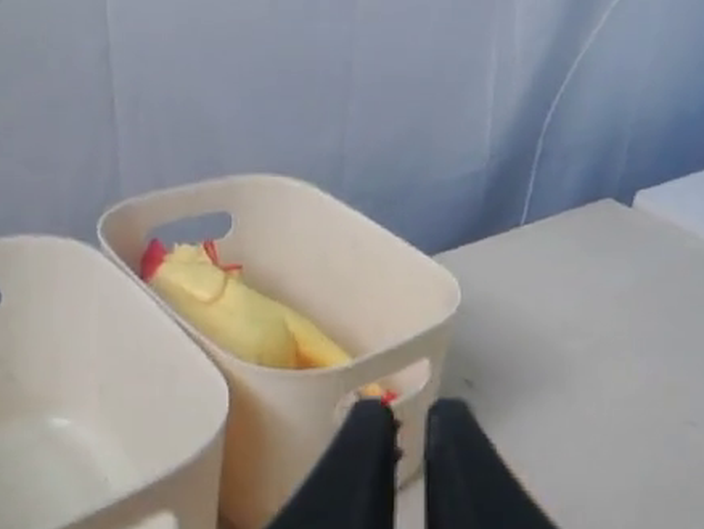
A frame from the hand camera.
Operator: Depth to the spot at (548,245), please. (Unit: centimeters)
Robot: 91.1 centimeters.
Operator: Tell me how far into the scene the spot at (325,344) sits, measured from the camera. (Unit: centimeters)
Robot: 56.6 centimeters.
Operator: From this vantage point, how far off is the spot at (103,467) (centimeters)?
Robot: 57.1 centimeters.
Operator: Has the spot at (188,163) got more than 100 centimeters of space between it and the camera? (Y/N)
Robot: N.
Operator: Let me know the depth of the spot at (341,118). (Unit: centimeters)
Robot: 88.4 centimeters.
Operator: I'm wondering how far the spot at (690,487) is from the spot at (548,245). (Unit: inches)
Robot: 14.8 inches.
